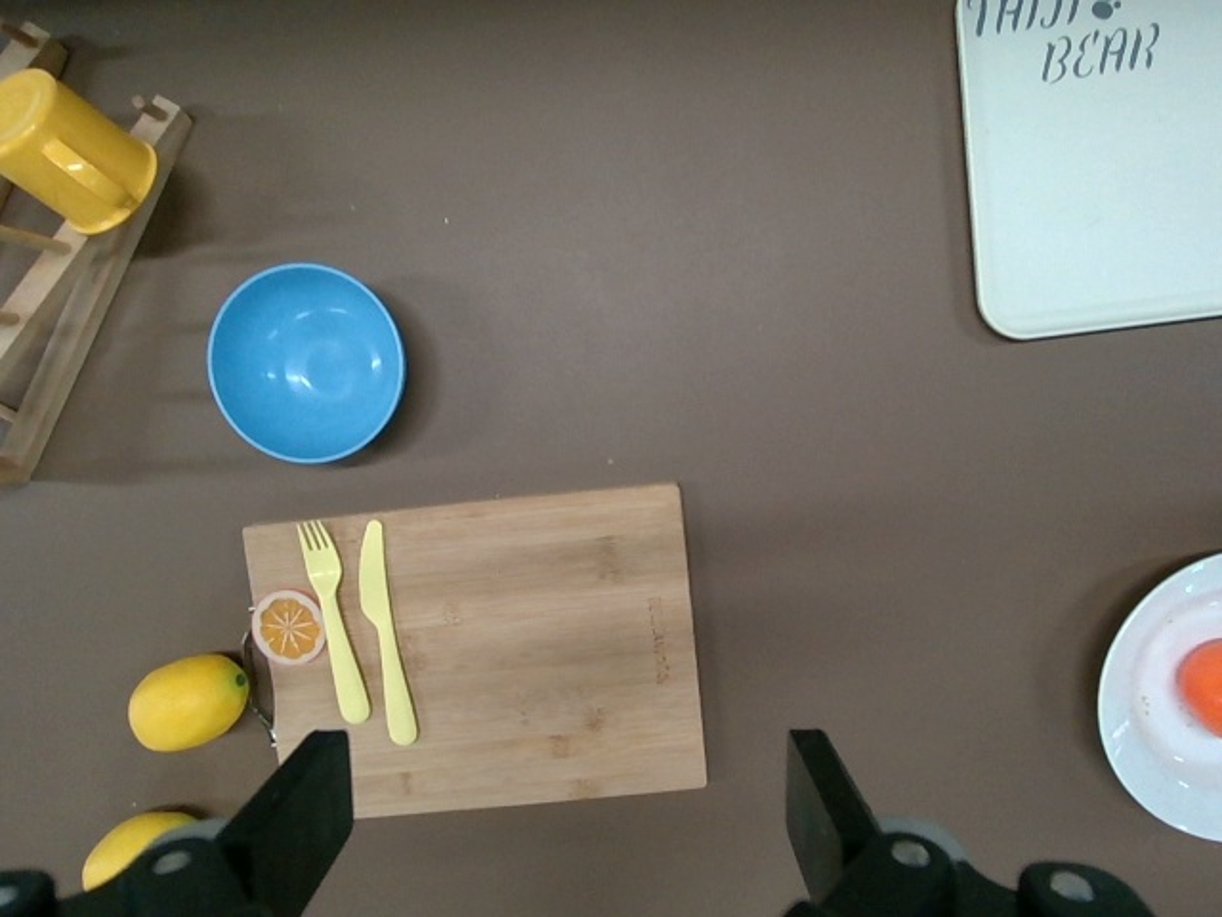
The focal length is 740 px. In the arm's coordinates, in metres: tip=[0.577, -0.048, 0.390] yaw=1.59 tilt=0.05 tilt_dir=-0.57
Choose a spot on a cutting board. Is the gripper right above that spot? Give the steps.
Cutting board: pixel (541, 606)
Where the gripper would land: (617, 482)
Offset right in the image ≈ -0.058 m
Offset up in the image ≈ -0.091 m
Image right, in the arm's axes = (cos(yaw), sin(yaw)) = (cos(1.59), sin(1.59)) = (-0.019, 1.000)
Image up, in the arm's axes = (-sin(yaw), cos(yaw)) = (-1.000, -0.019)
Move = offset right × image right + offset up × image up = -0.058 × (-0.019, 1.000) + (-0.091) × (-1.000, -0.019) = (0.092, -0.056) m
Target = tip + move = (0.577, -0.048) + (0.092, -0.056) = (0.669, -0.104) m
Distance to move = √(0.092² + (-0.056)²) = 0.108 m
Lined up (within 0.02 m)? 0.108 ≥ 0.02, so no
